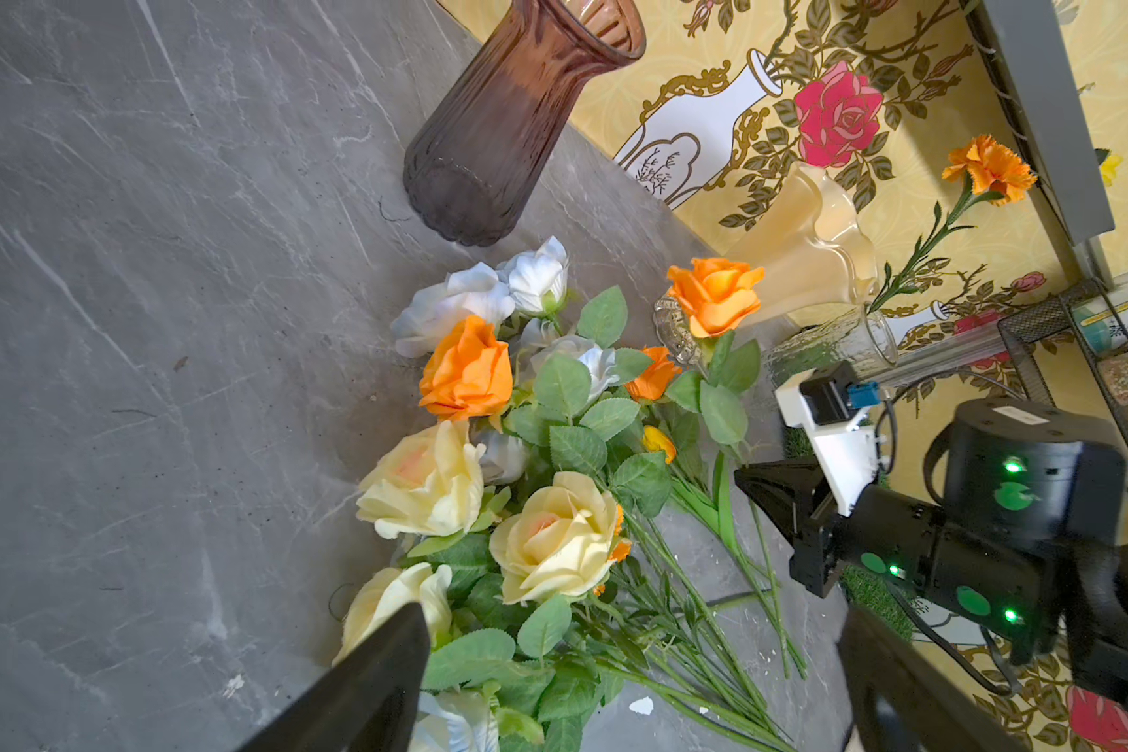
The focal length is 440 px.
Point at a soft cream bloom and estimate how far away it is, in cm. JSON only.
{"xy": [422, 488], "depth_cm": 23.9}
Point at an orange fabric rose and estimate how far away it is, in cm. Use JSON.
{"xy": [726, 284], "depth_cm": 31.0}
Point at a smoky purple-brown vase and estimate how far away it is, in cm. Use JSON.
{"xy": [478, 153], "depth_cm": 33.4}
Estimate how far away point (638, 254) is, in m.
0.59
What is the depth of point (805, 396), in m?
0.29
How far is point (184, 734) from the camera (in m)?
0.21
